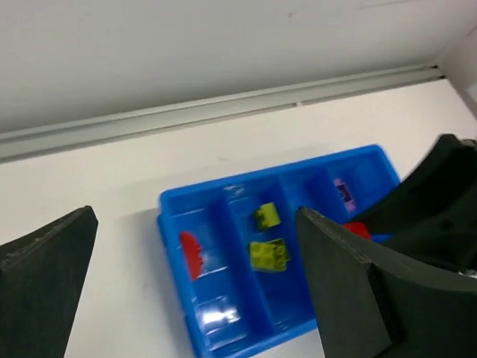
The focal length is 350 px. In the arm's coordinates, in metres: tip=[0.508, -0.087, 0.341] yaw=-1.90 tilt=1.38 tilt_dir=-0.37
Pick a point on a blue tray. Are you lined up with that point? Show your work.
Blue tray: pixel (241, 310)
Spot straight below the gripper: (148, 313)
Offset right in the picture ~ 0.118 m
Offset up in the picture ~ 0.007 m
Picture right, in the arm's axes = (cos(yaw), sin(yaw)) = (cos(-1.90), sin(-1.90)) = (-0.323, -0.946)
Picture up, in the arm's axes = (-sin(yaw), cos(yaw)) = (0.946, -0.323)
Move = offset right * picture right + offset up * picture up = 0.118 * (-0.323, -0.946) + 0.007 * (0.946, -0.323) = (-0.031, -0.114) m
Target = tip + move = (0.508, -0.087) + (-0.031, -0.114) = (0.477, -0.201) m
Length of the move = sqrt((-0.031)**2 + (-0.114)**2) = 0.118 m
Lined up (within 0.02 m)? 0.118 >= 0.02, so no
